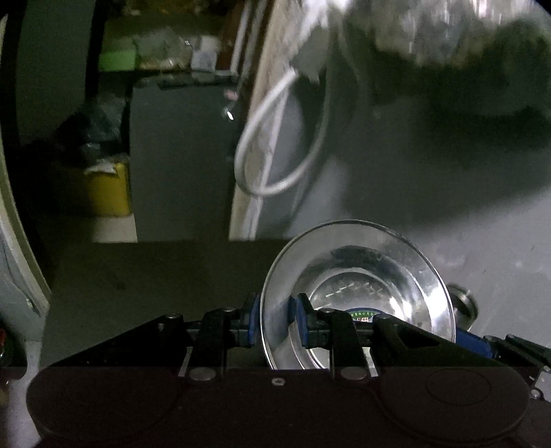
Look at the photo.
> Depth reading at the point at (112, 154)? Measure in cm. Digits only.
114.2
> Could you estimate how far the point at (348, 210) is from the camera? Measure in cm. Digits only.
47.1
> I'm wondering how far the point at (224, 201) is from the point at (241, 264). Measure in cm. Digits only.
71.1
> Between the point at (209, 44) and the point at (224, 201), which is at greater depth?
point at (209, 44)
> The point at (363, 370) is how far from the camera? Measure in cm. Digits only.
5.8
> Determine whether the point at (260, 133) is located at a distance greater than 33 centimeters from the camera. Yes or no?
yes
